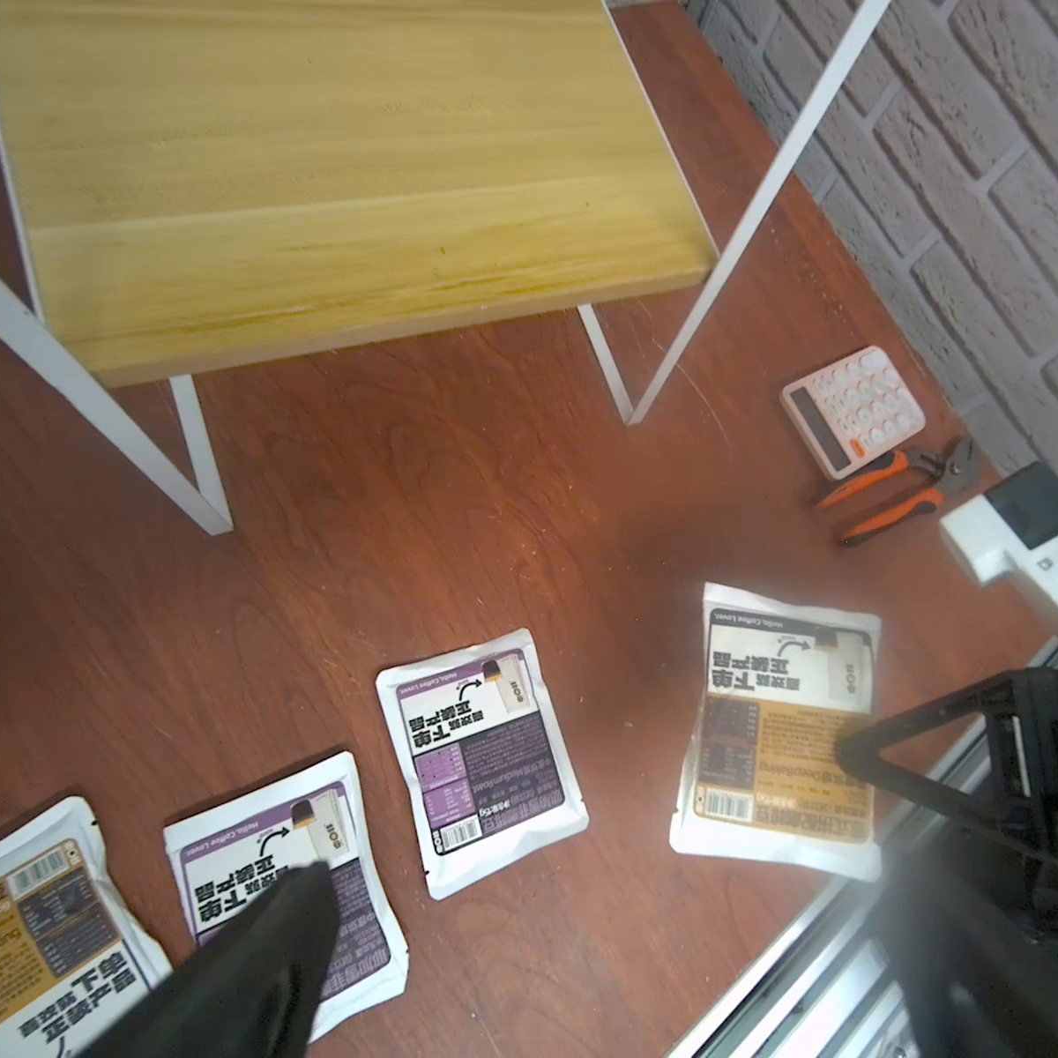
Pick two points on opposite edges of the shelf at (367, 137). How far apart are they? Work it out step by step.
True size ≈ 28.5 cm
Opposite edges: (17, 199), (642, 90)
Size in the image = √((642 − 17)² + (199 − 90)²) = 634 px
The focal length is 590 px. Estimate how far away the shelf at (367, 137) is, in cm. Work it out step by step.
Depth = focal length × true size ÷ size in the image = 590 × 28.5 ÷ 634 = 26.5 cm
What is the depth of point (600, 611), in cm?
41.3
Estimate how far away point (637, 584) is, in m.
0.427
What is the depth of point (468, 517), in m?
0.405
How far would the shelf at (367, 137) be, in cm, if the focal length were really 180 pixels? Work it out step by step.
Depth = focal length × true size ÷ size in the image = 180 × 28.5 ÷ 634 = 8.1 cm
